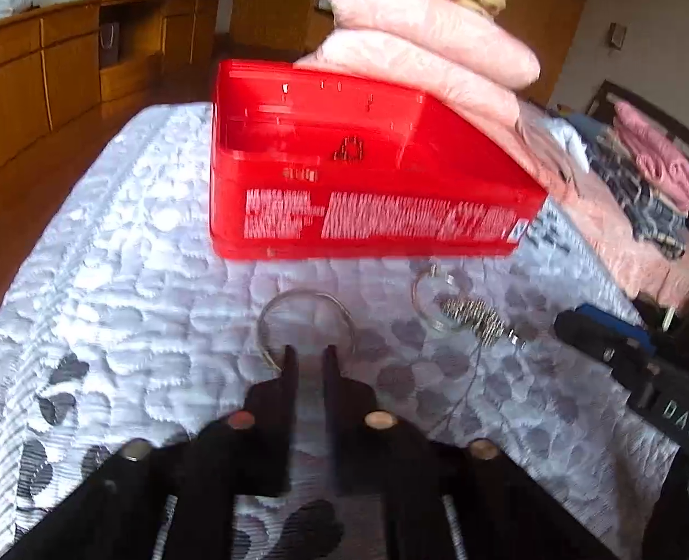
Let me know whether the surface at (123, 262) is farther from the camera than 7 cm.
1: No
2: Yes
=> 2
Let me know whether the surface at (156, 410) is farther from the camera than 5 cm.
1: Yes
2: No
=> 1
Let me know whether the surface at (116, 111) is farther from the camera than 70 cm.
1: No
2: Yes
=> 2
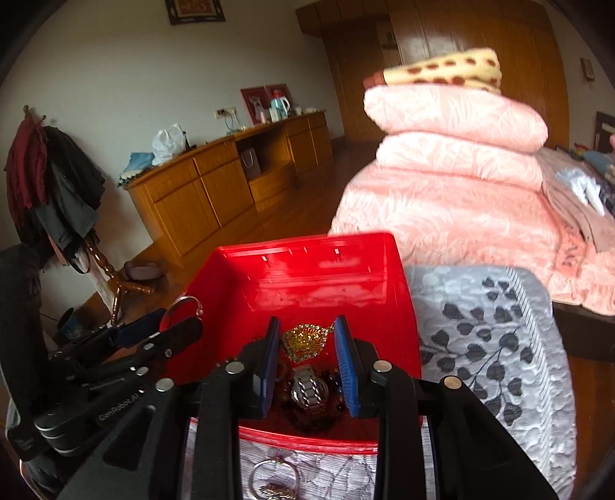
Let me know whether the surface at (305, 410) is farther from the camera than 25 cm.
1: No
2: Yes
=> 1
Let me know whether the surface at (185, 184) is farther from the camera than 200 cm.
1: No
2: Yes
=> 1
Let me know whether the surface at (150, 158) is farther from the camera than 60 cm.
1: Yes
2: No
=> 1
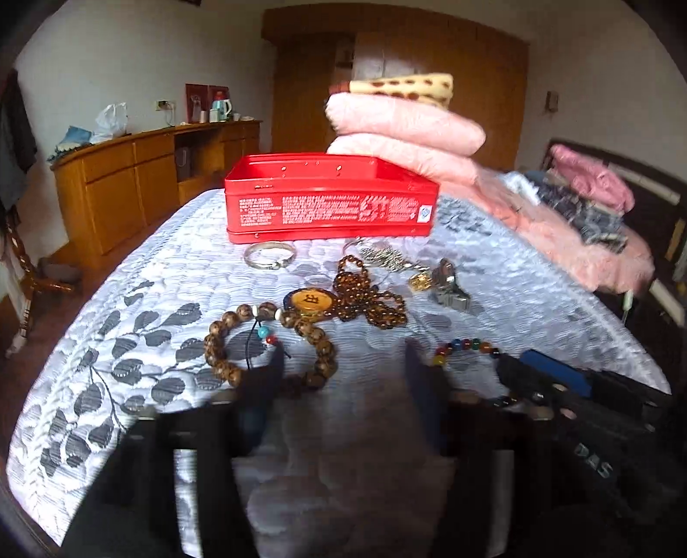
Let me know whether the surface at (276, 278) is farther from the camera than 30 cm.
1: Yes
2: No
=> 2
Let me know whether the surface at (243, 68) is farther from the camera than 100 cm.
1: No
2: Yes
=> 2
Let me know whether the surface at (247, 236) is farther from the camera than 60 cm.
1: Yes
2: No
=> 2
